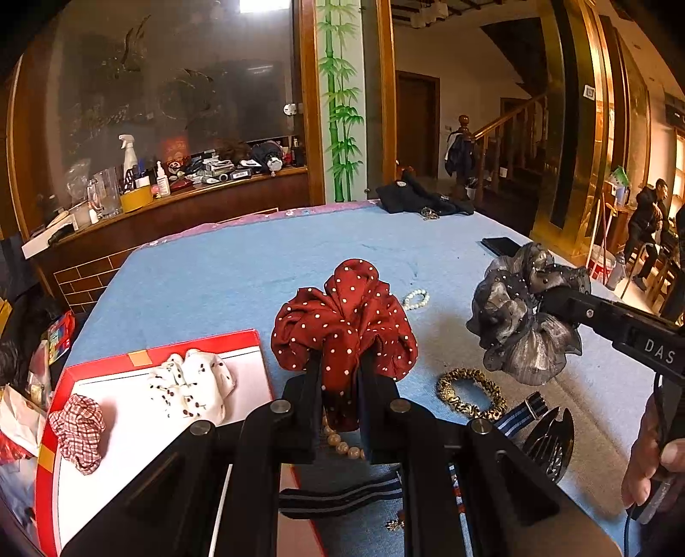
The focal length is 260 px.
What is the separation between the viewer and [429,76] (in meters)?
3.414

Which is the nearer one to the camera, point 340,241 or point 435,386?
point 435,386

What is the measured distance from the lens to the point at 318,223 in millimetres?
553

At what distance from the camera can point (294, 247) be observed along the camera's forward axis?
1.512 feet

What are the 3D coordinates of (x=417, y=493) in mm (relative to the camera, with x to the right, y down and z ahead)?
(18, 48, 46)

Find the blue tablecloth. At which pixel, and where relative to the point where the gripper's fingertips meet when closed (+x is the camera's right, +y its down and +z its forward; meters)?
[240, 274], offset (-0.155, -0.054, 0.256)

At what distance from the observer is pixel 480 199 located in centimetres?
259.0

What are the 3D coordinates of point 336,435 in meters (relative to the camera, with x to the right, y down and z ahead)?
(-0.003, 0.111, 0.174)

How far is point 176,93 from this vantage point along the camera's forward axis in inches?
22.40

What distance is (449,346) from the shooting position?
10.05 inches

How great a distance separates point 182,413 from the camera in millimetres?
151

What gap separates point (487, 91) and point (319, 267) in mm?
5724

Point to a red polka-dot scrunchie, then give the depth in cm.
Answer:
[344, 319], 12.0 cm

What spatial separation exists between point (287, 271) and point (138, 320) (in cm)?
24.4

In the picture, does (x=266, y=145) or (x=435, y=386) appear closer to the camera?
(x=435, y=386)

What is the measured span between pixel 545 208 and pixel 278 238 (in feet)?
6.534

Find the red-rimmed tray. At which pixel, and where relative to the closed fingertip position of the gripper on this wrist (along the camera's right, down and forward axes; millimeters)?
(248, 368), offset (-88, 43, 103)

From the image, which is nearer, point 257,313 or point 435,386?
point 435,386

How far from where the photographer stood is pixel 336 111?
78.3 cm

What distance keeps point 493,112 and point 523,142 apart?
2.244m
